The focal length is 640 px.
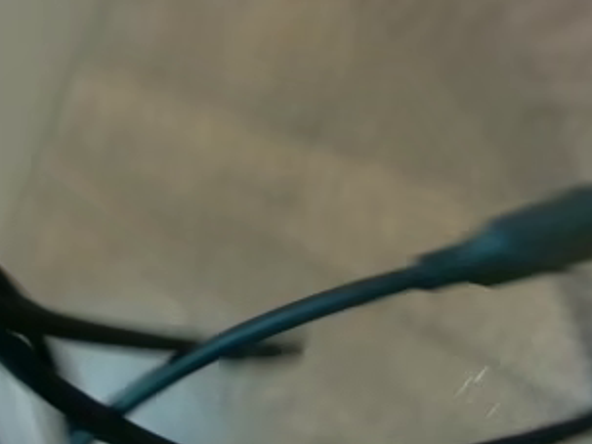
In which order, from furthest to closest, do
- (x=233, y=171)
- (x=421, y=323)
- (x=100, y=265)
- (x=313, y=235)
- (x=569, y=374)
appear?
1. (x=100, y=265)
2. (x=233, y=171)
3. (x=313, y=235)
4. (x=421, y=323)
5. (x=569, y=374)

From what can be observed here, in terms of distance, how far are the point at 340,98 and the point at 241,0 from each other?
8.04 inches

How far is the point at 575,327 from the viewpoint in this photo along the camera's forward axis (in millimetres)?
305

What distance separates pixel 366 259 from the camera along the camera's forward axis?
16.01 inches

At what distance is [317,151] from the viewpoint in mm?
471

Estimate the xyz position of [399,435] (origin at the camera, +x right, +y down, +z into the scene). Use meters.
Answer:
(0.058, 0.119, 0.348)

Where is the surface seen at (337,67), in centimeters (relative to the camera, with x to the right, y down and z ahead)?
(3.0, -11.5, 48.8)

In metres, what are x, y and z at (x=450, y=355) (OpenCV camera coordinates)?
(0.084, 0.073, 0.345)

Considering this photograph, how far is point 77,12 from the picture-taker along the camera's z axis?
0.84 meters

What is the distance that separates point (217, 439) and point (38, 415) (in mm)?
285

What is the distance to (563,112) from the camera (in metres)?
0.35

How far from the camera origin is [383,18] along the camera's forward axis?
47.1 centimetres

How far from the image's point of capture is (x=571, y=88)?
0.35m

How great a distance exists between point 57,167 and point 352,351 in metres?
0.54

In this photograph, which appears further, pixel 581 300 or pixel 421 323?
pixel 421 323

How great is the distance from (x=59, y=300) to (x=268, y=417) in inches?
13.94

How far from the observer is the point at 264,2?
1.918 feet

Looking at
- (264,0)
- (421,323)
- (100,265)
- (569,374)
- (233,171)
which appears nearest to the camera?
(569,374)

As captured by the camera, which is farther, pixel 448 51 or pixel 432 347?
pixel 448 51

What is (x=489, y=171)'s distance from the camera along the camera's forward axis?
367 millimetres

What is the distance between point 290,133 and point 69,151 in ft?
1.29

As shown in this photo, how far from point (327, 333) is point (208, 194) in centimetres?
19.4

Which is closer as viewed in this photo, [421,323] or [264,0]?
[421,323]
